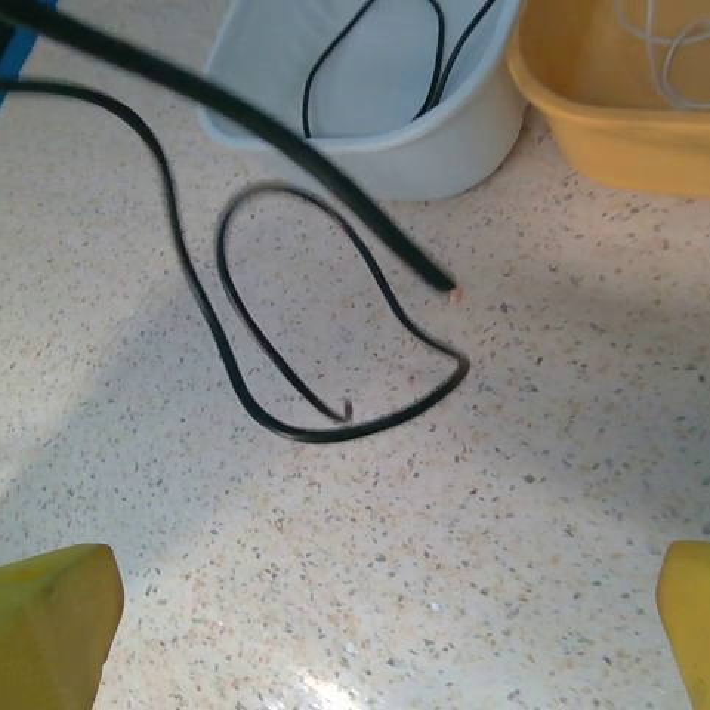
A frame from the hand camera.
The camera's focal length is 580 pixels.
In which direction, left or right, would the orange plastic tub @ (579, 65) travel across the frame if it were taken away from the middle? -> Right.
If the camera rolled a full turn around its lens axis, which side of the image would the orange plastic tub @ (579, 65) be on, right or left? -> Right.
